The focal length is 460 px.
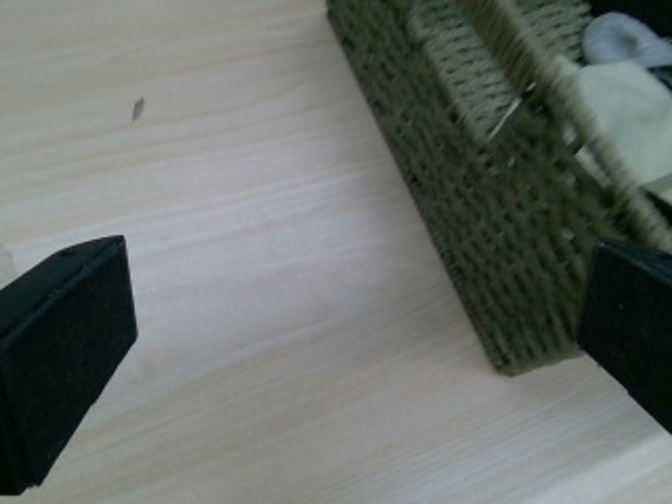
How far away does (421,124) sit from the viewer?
23.4 centimetres

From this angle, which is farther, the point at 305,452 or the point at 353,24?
the point at 353,24

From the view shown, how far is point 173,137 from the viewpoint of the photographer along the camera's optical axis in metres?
0.255

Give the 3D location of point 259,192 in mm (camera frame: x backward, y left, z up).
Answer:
(-249, 42, 33)

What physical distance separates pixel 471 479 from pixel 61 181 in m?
0.252

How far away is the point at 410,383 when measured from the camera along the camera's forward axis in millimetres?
222

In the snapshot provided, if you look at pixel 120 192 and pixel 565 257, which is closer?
pixel 565 257

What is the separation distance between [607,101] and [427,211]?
11.7 centimetres

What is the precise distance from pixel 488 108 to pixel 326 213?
128 mm

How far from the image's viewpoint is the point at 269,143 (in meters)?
0.261

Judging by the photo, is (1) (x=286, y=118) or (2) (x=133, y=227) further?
(1) (x=286, y=118)

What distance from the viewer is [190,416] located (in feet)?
0.662

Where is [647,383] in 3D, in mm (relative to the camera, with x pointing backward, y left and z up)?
(-79, -53, -22)

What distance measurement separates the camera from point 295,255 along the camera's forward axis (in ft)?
0.781

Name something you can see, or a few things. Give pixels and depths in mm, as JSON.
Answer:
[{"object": "cream sock", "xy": [649, 131], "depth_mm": 256}]

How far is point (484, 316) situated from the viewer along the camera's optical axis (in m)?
0.226

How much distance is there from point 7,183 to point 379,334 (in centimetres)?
20.7

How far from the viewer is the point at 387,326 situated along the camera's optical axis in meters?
0.230
